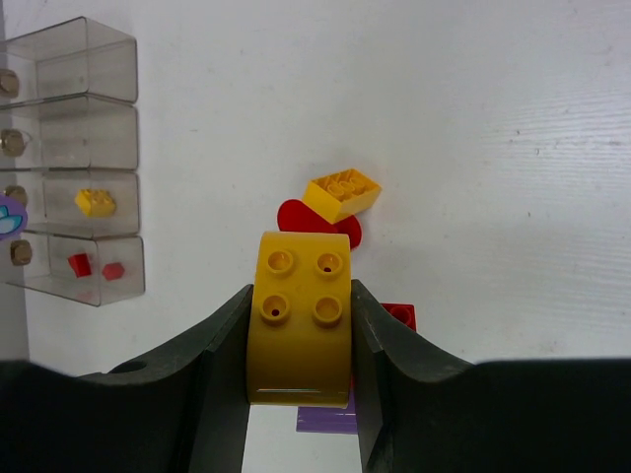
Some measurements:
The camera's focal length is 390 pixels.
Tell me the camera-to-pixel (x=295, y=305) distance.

123 mm

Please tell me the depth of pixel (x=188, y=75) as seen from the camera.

417 mm

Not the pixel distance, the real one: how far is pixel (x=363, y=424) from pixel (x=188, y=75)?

419 mm

